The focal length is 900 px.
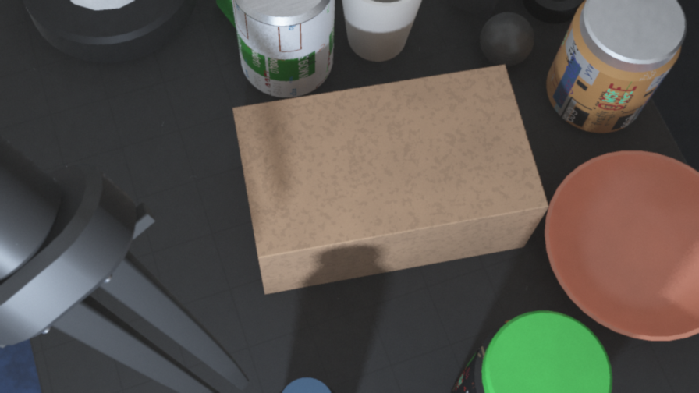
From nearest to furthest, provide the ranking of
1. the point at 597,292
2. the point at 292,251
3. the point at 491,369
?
the point at 491,369
the point at 292,251
the point at 597,292

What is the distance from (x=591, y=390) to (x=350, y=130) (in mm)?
236

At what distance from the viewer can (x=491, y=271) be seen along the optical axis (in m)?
0.669

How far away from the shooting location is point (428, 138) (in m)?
0.619

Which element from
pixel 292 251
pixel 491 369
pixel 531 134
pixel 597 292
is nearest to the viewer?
pixel 491 369

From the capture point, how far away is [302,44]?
64.8 cm

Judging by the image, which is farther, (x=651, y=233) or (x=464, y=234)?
(x=651, y=233)

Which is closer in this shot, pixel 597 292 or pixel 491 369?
pixel 491 369

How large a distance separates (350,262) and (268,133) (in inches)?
4.15

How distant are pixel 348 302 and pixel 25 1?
1.138 feet

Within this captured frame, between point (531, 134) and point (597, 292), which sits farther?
point (531, 134)

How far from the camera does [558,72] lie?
68.9 cm

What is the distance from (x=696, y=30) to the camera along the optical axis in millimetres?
1199

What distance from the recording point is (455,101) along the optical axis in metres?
0.631

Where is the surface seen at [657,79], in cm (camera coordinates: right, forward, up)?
(22.0, 64.5, 8.3)

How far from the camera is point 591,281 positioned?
0.664 m

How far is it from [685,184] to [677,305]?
3.60 inches

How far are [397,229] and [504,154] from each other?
9.3 centimetres

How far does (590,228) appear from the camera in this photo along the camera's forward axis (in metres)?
0.680

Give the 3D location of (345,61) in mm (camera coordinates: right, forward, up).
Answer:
(-3, 735, 110)

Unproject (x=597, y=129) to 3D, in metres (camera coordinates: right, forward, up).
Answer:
(0.194, 0.706, 0.052)

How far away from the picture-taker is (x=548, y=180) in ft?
2.294

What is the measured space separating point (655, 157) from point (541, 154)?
86 mm
